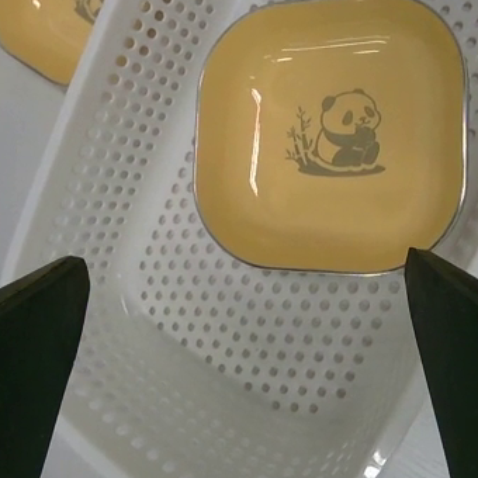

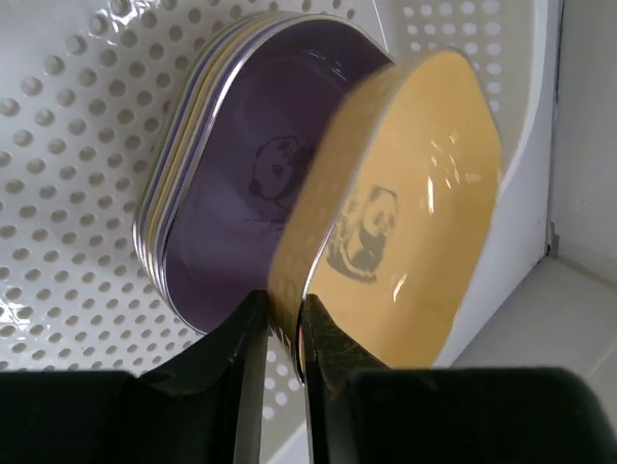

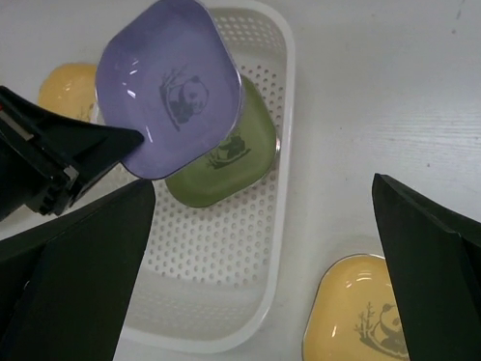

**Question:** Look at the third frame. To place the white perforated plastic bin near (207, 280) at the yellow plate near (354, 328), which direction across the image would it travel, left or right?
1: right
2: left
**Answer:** 1

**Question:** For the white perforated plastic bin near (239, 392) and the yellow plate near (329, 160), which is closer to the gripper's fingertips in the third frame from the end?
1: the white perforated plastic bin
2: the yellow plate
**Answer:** 2

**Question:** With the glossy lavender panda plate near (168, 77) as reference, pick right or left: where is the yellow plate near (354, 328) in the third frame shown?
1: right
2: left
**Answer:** 1

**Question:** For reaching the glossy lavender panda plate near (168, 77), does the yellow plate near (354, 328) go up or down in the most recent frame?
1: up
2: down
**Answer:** 1

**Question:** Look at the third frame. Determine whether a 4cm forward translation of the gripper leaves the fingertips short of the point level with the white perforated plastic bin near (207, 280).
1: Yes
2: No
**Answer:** 1

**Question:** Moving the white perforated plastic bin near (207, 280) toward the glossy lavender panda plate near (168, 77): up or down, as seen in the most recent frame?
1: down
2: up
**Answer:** 2

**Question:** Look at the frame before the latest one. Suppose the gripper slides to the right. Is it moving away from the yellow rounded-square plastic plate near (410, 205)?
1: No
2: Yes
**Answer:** 1

